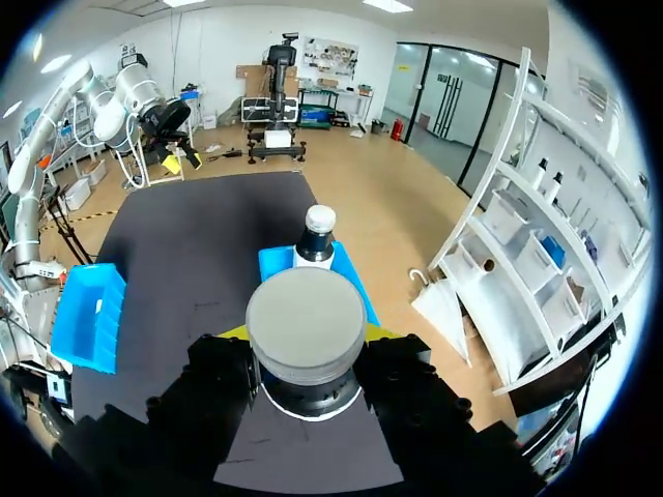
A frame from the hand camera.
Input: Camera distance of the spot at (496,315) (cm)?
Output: It's roughly 109.4 centimetres from the lens.
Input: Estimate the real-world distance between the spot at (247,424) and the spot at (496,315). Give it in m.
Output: About 1.615 metres, straight-line.
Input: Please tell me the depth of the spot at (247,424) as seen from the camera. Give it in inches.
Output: Close to 9.4 inches.
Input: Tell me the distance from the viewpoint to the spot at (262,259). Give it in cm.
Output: Its depth is about 39.2 centimetres.
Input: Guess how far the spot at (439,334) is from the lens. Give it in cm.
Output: About 118.6 centimetres.
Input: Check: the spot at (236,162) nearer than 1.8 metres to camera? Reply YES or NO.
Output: NO
